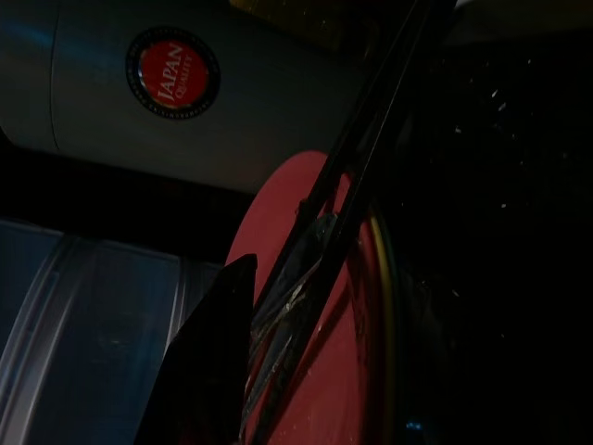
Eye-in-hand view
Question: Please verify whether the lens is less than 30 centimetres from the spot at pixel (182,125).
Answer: Yes.

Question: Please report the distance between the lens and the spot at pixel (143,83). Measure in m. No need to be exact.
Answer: 0.20 metres.

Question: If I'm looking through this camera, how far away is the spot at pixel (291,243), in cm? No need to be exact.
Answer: 15 centimetres.

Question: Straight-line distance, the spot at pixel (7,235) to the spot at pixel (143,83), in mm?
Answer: 208 millimetres.

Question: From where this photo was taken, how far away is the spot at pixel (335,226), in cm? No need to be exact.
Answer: 11 centimetres.

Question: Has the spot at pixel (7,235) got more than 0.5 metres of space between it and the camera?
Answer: No.

